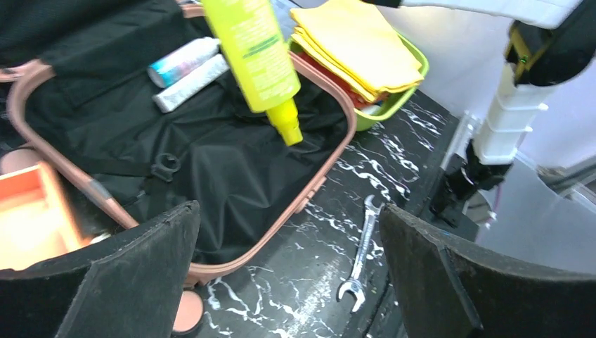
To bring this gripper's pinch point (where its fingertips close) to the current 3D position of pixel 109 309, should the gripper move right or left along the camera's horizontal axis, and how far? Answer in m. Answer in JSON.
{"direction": "left", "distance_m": 0.045}

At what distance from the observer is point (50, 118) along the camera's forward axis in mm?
443

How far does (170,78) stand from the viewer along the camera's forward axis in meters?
0.548

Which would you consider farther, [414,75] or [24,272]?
[414,75]

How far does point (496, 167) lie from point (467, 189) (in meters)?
0.088

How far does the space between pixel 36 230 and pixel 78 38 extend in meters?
0.337

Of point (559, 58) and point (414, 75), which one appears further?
point (414, 75)

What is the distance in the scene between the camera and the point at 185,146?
0.522 m

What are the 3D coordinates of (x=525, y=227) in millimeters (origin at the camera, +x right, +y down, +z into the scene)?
(550, 130, 708)

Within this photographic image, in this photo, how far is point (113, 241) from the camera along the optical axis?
0.303 feet

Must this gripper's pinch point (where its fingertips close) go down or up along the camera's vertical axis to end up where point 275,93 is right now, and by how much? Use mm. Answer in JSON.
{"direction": "up", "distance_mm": 77}

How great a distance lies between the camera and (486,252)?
8.7 cm

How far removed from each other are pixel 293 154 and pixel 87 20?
1.297 ft

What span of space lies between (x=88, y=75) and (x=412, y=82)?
630 mm

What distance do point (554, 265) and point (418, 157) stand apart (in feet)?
1.265

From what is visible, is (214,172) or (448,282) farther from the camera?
(214,172)

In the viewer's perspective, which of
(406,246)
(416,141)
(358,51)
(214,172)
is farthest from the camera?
(416,141)

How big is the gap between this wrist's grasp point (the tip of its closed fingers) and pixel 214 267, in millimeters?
236

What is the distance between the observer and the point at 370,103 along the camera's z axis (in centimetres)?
63.8

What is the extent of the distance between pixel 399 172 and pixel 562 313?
647 mm

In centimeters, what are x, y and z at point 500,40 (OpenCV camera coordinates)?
(48.8, -30.9, 70.5)

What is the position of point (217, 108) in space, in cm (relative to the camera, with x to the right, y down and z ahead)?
(-14.4, -12.2, 58.3)

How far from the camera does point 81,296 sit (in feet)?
0.221

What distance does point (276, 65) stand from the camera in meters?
0.219

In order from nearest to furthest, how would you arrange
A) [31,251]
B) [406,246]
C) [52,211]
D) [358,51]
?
[406,246] → [31,251] → [52,211] → [358,51]

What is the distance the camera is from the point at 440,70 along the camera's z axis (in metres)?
0.821

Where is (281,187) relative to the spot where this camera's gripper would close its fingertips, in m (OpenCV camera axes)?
(-0.017, 0.010, 0.380)
